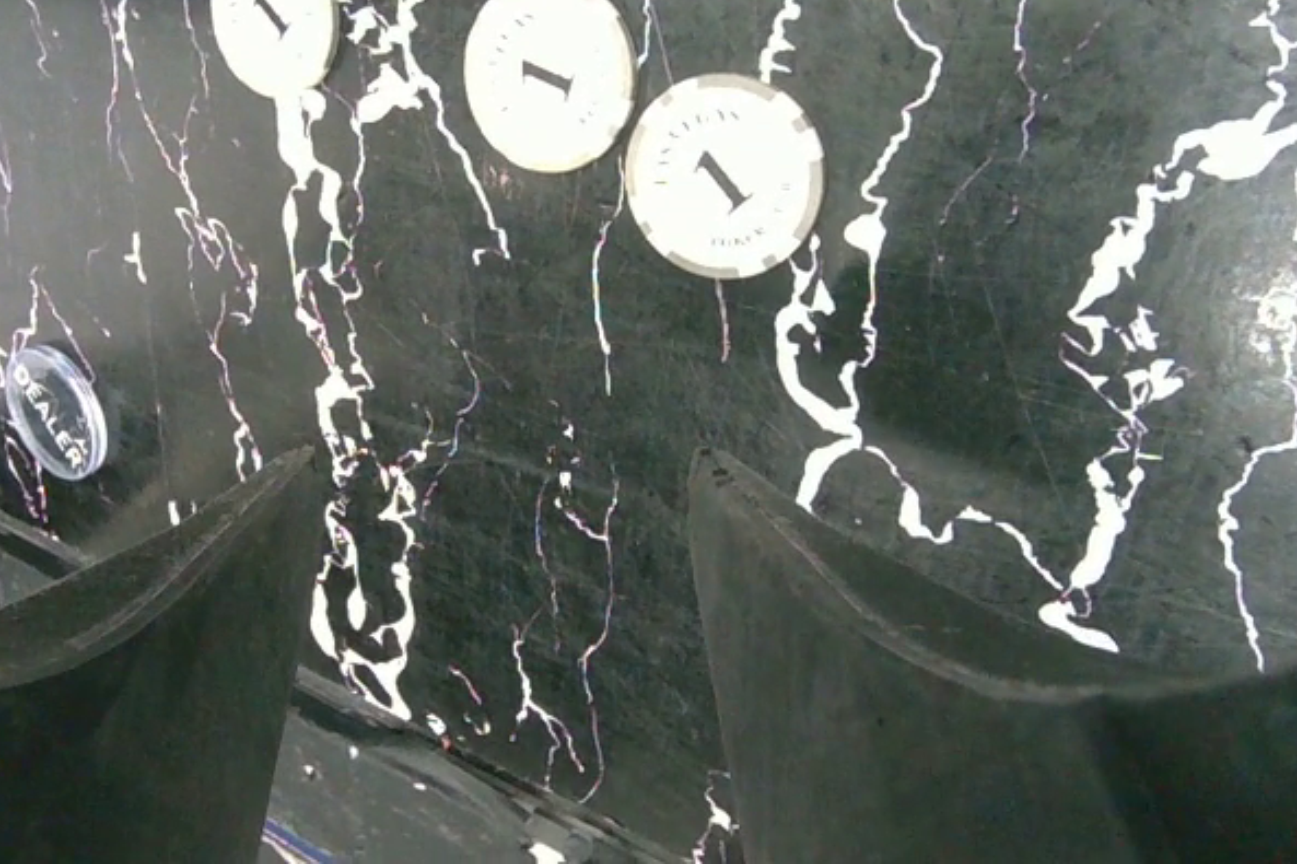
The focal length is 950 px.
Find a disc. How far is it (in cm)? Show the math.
Pixel: (727, 141)
Edges: (723, 75), (723, 278)
Apparent span = 278 − 75 = 203 px
Physical span ≈ 3.9 cm
Depth = focal length × physical span ÷ apparent span = 950 × 3.9 ÷ 203 = 18.3 cm
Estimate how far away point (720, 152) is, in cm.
18.3
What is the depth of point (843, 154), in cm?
17.3
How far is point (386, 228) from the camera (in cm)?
23.5
